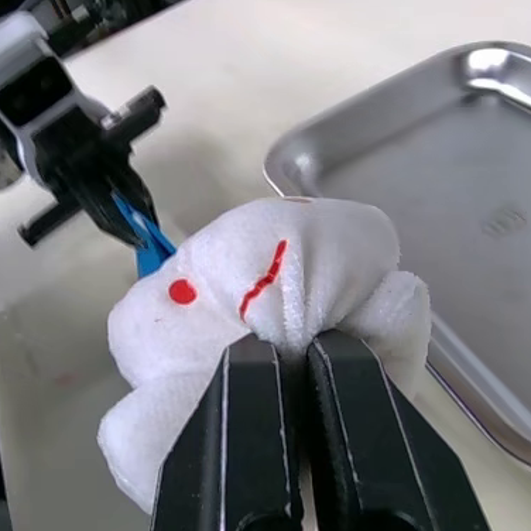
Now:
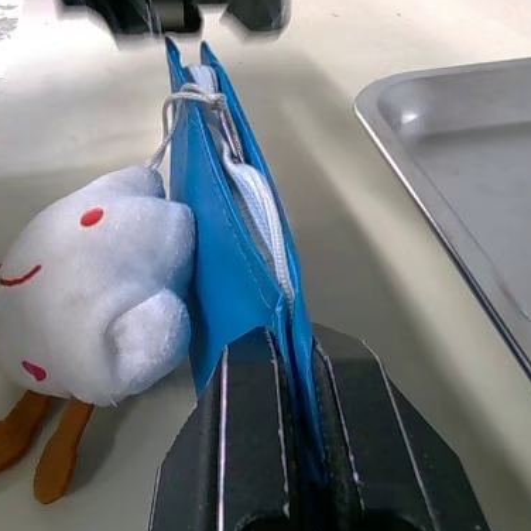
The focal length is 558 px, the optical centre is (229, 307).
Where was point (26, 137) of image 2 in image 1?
[37, 266]
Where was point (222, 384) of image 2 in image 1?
on the gripper
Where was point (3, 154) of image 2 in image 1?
[28, 286]
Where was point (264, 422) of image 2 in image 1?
on the gripper
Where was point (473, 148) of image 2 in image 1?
[357, 171]
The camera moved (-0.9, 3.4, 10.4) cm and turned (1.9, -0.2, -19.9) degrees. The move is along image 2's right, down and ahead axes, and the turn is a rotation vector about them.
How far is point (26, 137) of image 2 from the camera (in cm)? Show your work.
Same point in image 1: (37, 266)
Lens distortion: small
Corrected for the turn = (37, 266) rotated by (-1.9, 0.2, 19.9) degrees = (62, 222)
Disparity in y = 222 − 137 = 85 px
Pixels from centre = 222 − 307 = -85 px
Depth = (focal length × move down − pixels from centre × move ahead) ÷ disparity = (558 × 3.4 − (-85) × 10.4) ÷ 85 = (1897.2 − (-884)) ÷ 85 = 2781.2 ÷ 85 = 32.7 cm
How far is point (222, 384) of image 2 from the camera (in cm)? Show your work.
Same point in image 1: it moves with the camera, so can't triangulate
Depth by eye ≈ 7.2 cm
